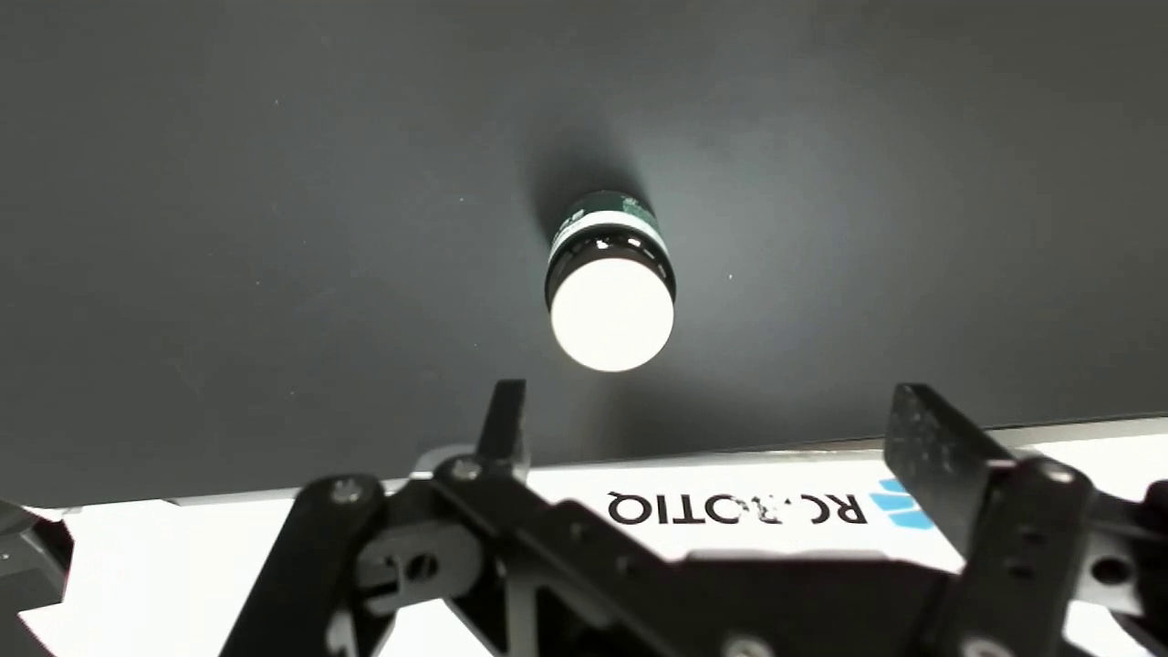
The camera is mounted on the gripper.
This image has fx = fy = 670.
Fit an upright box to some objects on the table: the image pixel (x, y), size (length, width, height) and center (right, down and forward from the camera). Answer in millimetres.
1. bottle with white cap: [610, 285], [58, 55, 119], [12, -34, 344] mm

